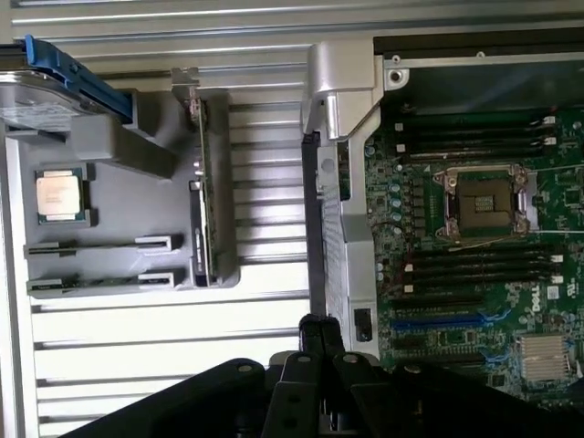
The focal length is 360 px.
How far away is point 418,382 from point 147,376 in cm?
36.0

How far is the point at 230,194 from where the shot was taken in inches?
14.67

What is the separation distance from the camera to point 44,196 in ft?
1.161

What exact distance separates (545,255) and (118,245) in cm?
43.3

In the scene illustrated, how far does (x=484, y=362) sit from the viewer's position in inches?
14.30

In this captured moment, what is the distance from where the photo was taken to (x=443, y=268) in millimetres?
358

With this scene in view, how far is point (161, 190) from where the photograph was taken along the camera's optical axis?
366 millimetres

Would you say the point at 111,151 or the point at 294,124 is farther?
the point at 294,124

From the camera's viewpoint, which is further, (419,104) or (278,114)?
(278,114)

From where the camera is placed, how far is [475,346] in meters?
0.363

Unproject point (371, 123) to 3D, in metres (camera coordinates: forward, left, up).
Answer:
(0.224, -0.050, 0.062)

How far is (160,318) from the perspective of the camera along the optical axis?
0.378 metres

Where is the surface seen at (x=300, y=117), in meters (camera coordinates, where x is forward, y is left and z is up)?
(0.363, -0.009, 0.107)

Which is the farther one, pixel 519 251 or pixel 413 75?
pixel 519 251

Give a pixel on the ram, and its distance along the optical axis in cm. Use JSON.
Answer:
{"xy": [88, 247], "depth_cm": 36.3}

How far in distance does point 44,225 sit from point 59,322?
105 millimetres

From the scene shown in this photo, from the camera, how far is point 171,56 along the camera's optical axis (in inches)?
14.74

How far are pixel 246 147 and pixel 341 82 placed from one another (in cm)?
18.3
